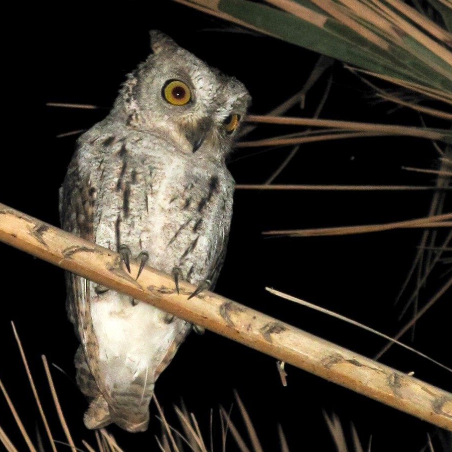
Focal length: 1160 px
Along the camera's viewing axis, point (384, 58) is 0.37 metres out.
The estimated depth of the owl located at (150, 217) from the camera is 0.55 metres.
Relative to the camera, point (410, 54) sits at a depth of 0.36 metres.
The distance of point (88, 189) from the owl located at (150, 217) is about 0.04 metres.
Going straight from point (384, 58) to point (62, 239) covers 0.13 metres.
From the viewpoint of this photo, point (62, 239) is 0.40 metres away.
